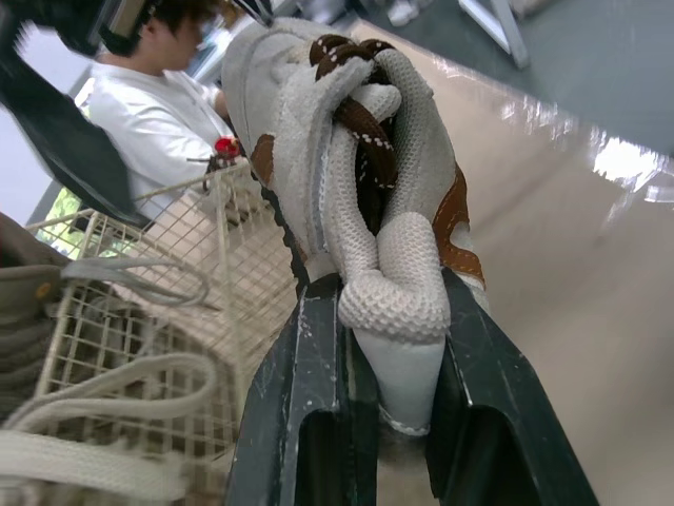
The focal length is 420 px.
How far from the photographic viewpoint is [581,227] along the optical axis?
9.31 inches

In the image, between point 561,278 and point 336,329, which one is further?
point 561,278

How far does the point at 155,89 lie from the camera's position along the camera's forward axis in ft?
2.928

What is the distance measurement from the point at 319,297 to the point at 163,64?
3.340 ft

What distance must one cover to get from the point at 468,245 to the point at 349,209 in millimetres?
29

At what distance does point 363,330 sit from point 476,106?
33.1 centimetres

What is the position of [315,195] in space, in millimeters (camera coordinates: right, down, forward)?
(-4, -11, 77)

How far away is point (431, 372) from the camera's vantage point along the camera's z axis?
0.060 metres

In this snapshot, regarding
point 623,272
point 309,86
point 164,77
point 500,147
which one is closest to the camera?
point 309,86

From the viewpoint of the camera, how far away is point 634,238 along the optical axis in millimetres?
216

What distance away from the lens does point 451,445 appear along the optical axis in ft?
0.199

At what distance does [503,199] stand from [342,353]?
0.251 metres

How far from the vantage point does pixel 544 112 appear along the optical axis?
0.296 m

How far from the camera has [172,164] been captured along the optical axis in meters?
0.831

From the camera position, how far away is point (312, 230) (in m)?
0.079

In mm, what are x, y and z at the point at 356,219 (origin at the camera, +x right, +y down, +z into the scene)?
(3, -6, 74)

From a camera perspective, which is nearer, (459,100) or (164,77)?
(459,100)

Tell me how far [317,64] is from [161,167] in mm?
837

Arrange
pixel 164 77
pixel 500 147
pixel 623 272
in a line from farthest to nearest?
pixel 164 77, pixel 500 147, pixel 623 272

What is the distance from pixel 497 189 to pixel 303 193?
0.793 feet

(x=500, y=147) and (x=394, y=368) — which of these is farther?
(x=500, y=147)

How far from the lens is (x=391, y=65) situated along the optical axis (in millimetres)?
82

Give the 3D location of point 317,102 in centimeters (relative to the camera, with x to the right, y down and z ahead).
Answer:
(-0.4, -2.7, 7.6)
